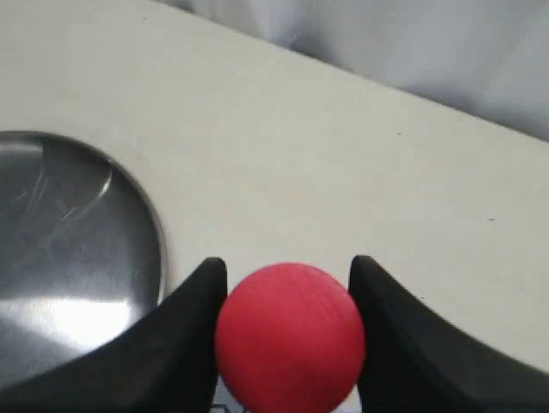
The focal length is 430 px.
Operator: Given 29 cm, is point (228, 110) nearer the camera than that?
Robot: no
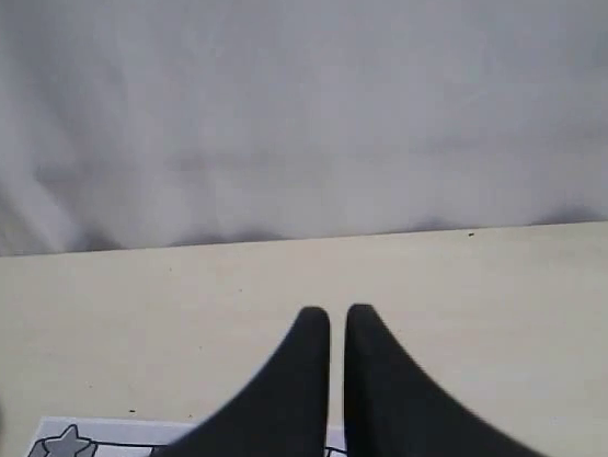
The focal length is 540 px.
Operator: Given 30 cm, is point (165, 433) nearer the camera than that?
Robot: no
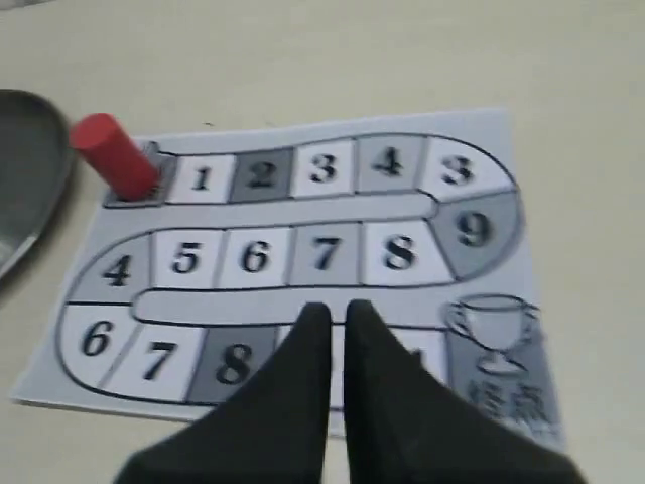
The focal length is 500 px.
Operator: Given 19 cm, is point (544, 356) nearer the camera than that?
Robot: no
